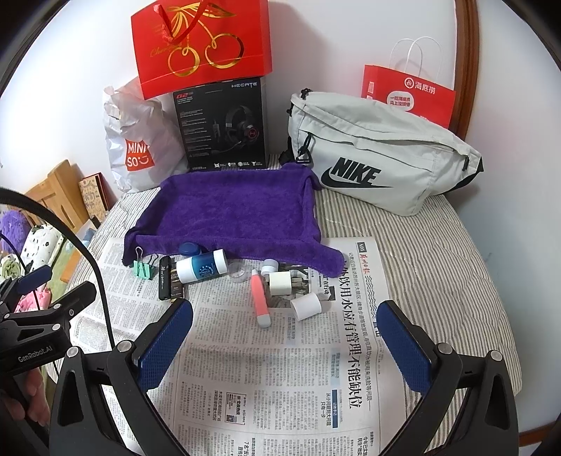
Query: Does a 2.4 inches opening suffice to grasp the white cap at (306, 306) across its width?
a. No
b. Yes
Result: b. Yes
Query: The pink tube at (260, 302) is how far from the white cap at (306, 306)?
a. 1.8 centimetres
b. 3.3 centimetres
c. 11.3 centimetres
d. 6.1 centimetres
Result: d. 6.1 centimetres
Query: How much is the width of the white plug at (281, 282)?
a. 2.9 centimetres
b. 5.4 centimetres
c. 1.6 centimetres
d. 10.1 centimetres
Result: a. 2.9 centimetres
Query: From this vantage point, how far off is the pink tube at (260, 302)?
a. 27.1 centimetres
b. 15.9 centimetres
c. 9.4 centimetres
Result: a. 27.1 centimetres
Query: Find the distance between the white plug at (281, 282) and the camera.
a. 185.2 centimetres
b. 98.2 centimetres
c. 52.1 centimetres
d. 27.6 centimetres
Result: d. 27.6 centimetres
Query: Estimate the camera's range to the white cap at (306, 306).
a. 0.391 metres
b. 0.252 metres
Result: b. 0.252 metres
